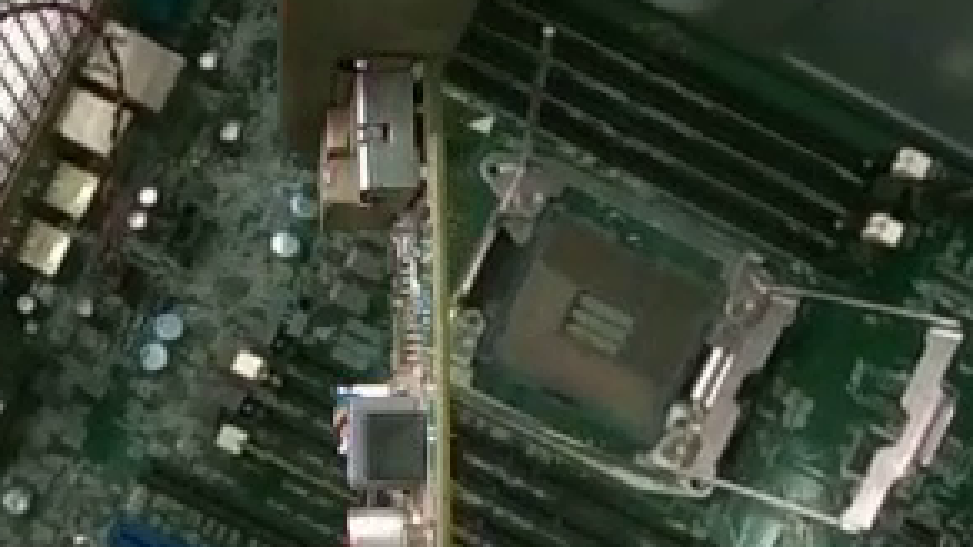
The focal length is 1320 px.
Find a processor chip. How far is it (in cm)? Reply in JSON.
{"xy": [604, 325], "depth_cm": 38.6}
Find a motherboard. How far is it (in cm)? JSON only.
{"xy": [764, 408], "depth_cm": 38.8}
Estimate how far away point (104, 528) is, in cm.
38.3
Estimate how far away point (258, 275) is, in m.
0.385
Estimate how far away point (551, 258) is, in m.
0.385
